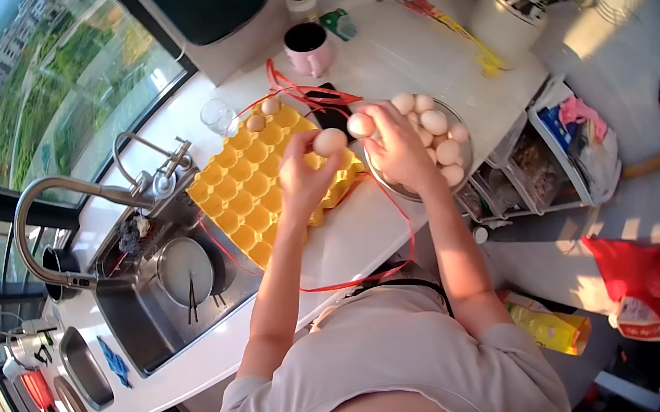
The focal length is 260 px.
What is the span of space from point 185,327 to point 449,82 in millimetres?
1076

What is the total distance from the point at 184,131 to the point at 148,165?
19.6 centimetres

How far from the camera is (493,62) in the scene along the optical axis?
48.8 centimetres

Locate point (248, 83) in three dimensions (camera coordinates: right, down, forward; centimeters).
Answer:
(-20.6, -31.0, 58.8)

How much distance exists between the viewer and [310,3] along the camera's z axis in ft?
1.536

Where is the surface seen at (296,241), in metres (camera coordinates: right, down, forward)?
(-0.046, 0.050, 0.362)

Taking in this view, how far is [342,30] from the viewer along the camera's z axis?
0.531m

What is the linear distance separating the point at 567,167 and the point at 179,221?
1213mm

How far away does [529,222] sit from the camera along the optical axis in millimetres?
928

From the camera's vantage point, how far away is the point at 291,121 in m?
0.527

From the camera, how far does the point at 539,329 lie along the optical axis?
33.03 inches

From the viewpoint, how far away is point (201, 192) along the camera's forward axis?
0.532 metres

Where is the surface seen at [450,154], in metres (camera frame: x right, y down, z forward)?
(0.222, -0.092, 0.439)

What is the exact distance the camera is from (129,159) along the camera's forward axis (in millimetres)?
639

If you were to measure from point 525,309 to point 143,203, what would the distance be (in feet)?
5.498

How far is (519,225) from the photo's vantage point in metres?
1.055

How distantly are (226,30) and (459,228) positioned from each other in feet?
1.834
